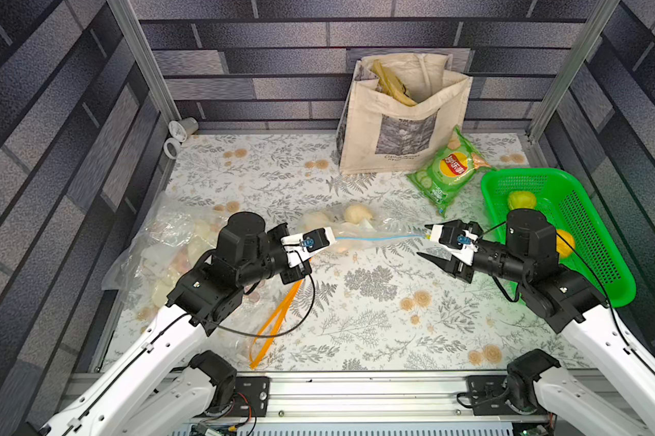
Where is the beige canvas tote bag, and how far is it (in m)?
(395, 112), 0.911 m
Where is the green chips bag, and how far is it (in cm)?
(439, 180), 101.4 cm
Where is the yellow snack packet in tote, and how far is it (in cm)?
(389, 82), 96.9 cm
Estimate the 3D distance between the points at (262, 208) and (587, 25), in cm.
99.7
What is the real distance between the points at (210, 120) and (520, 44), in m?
0.97
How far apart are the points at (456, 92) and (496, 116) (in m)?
0.39
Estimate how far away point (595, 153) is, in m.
0.98
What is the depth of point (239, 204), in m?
1.06
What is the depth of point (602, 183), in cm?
95.3
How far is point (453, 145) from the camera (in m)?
1.02
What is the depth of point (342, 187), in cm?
109.5
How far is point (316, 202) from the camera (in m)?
1.06
